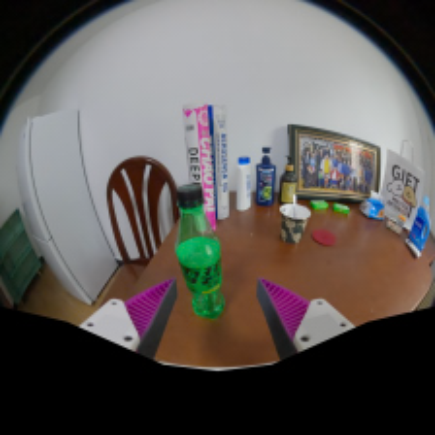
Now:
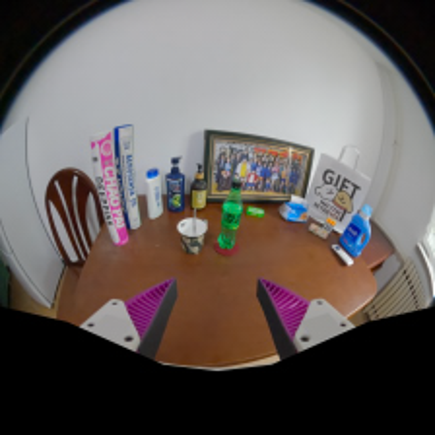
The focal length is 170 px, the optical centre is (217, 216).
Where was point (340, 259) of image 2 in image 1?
[412, 252]
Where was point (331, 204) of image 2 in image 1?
[400, 200]
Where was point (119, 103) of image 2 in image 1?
[196, 96]
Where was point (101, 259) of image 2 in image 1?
hidden
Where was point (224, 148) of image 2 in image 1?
[307, 144]
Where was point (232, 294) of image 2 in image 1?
[339, 282]
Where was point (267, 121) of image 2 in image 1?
[339, 119]
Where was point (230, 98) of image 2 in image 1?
[304, 95]
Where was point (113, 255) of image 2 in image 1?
hidden
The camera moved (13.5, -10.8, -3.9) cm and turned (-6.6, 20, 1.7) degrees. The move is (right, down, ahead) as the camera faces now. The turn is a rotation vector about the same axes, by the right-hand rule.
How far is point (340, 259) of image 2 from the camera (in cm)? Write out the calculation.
Match in image 1: (412, 252)
Lens distortion: too large to triangulate
Depth by eye ≈ 59.1 cm
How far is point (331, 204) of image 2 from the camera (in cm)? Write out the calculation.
Match in image 1: (400, 200)
Lens distortion: too large to triangulate
Depth by eye ≈ 74.3 cm
